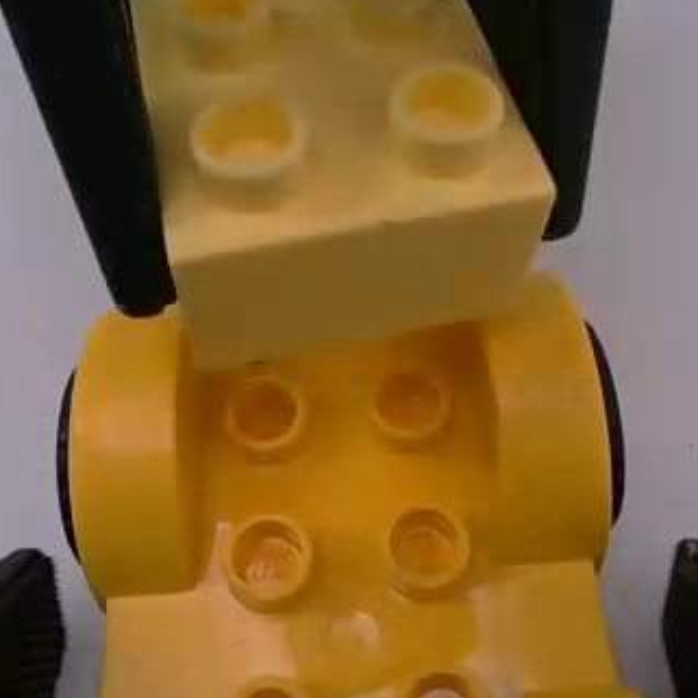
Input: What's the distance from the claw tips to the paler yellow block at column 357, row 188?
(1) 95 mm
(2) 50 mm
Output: (2) 50 mm
